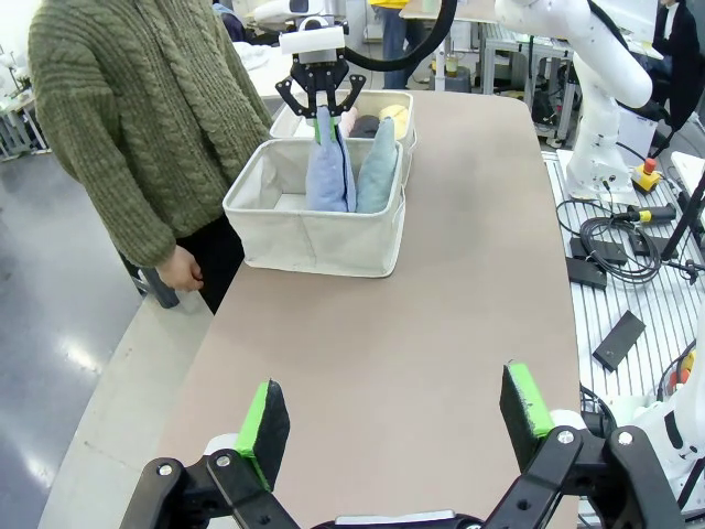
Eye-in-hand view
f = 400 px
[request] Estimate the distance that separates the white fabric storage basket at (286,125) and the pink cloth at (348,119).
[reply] A straight line from the white fabric storage basket at (286,125) to the pink cloth at (348,119) would be 15.1 centimeters long.
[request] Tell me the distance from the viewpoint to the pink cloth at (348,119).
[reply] The camera sees the pink cloth at (348,119) at a depth of 90.5 centimeters.
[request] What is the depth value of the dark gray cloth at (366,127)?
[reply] The camera's distance to the dark gray cloth at (366,127) comes out to 87.6 centimeters.
